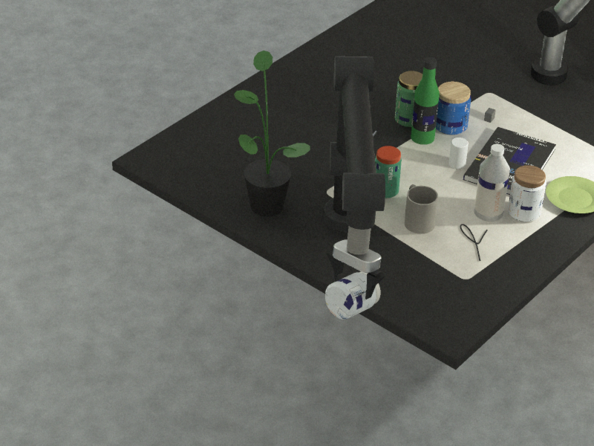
1. What's the as-the-crow-flies distance from the bottle at pixel (x=492, y=186) to the spot at (x=502, y=213) (metres)? Round it.
About 0.1 metres, straight-line.
2. Estimate how far from the lens the jar at pixel (x=390, y=167) is. Give it in metres. Round it.
Somewhere near 3.3 metres.
3. Taking 2 metres as the threshold, is the bottle at pixel (x=492, y=186) beyond it from the camera? Write 1 for yes and 0 for no.
1
4. Guess how far the spot at (x=502, y=213) is from the lens. Give it in metres. Round it.
It's roughly 3.3 metres from the lens.
5. What's the depth to the spot at (x=259, y=181) (metres)? Round it.
Close to 3.3 metres.
6. Estimate depth: the spot at (x=298, y=351). Give it in metres. Round it.
Approximately 4.1 metres.
7. If you stretched a string from the spot at (x=298, y=351) straight to the jar at pixel (x=390, y=167), how long would it be (metres)? Round it.
My estimate is 1.0 metres.
